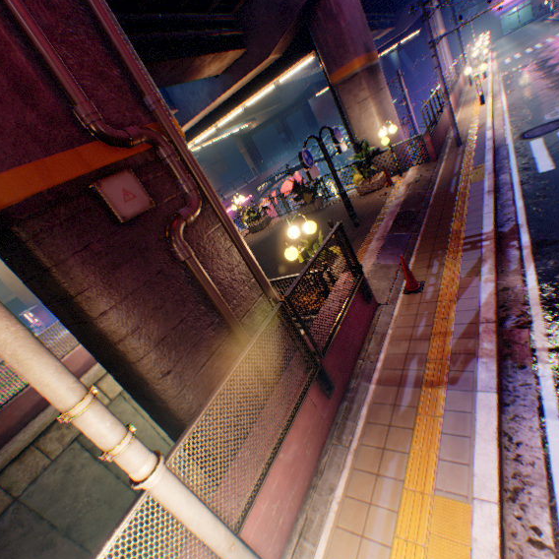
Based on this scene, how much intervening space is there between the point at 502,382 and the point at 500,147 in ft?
36.6

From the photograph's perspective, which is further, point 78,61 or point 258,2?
point 258,2

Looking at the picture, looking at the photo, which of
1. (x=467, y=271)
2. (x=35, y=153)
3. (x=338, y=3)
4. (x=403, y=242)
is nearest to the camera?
(x=35, y=153)

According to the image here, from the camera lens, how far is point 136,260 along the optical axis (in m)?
4.44

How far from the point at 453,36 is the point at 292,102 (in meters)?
24.3

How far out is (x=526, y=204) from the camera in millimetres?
7848

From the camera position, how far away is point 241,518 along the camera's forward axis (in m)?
3.12

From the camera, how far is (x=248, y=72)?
47.6 feet

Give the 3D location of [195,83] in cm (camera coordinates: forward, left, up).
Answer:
(1602, 428, 999)

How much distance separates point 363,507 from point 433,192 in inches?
396

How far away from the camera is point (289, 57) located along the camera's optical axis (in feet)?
48.2

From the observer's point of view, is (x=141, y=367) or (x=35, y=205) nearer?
(x=35, y=205)

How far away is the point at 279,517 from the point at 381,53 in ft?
159

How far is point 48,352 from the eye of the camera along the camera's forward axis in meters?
2.07

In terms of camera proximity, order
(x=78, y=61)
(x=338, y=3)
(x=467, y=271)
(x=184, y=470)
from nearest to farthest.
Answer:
(x=78, y=61), (x=467, y=271), (x=338, y=3), (x=184, y=470)

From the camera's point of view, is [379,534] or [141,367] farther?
[141,367]

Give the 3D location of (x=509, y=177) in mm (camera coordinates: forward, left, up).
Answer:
(9484, -6904, 3055)

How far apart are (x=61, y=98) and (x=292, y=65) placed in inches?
543

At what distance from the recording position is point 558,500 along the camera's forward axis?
10.3 ft

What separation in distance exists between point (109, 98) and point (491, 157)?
38.6 feet

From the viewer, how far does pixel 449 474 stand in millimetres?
3589

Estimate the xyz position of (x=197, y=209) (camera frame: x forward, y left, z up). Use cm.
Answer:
(500, 131, 112)

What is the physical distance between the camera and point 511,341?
484 cm
